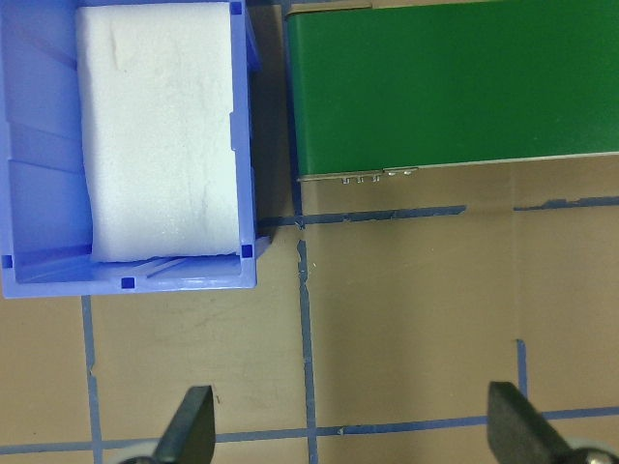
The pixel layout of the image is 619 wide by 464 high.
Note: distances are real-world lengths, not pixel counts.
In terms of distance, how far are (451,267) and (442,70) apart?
0.684ft

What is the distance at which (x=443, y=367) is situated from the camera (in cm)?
50.3

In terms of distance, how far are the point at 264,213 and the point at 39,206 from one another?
212mm

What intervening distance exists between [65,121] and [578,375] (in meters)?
0.607

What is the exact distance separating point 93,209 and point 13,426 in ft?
0.884

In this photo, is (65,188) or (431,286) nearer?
(65,188)

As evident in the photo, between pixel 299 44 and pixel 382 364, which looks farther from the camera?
pixel 382 364

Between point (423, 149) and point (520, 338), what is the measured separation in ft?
0.820

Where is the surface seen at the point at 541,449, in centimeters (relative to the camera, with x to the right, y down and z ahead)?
(5.7, 5.3, 11.0)

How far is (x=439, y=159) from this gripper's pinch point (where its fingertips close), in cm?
30.9

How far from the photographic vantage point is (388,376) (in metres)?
0.502

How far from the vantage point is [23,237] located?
366 mm

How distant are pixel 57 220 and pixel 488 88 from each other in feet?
1.375

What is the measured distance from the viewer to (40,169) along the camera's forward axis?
39.1 cm

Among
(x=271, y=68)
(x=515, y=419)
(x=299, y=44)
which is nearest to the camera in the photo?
(x=515, y=419)

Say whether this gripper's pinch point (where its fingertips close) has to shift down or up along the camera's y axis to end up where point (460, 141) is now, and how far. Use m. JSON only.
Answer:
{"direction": "up", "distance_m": 0.144}

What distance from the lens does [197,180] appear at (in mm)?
459

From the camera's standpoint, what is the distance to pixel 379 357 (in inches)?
19.72

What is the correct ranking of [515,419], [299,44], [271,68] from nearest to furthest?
1. [515,419]
2. [299,44]
3. [271,68]

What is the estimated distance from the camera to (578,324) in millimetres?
503

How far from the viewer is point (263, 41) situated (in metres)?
0.484

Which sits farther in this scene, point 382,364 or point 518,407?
point 382,364

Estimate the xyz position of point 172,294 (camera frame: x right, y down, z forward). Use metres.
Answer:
(-0.154, 0.067, 0.495)

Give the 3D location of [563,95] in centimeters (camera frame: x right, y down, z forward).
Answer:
(23.7, -13.1, 42.2)

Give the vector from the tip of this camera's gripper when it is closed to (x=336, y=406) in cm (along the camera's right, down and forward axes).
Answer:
(1.4, 13.6, 34.2)

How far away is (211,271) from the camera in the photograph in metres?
0.380

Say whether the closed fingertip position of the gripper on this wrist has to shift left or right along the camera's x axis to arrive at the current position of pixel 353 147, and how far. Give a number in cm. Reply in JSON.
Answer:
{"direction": "right", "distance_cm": 2.6}
